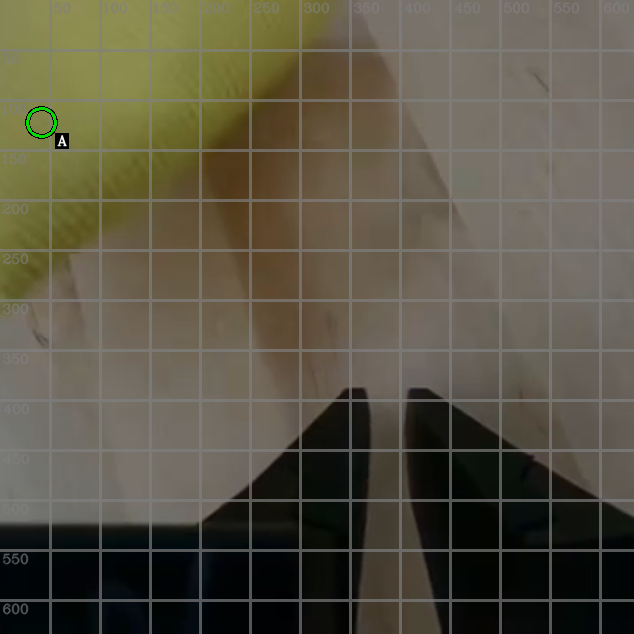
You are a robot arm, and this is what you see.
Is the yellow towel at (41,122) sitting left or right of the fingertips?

It's left for the yellow towel at (41,122).

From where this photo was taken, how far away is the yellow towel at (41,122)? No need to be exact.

About 8 cm.

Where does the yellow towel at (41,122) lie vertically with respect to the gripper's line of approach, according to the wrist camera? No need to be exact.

5 cm up in the tool frame.

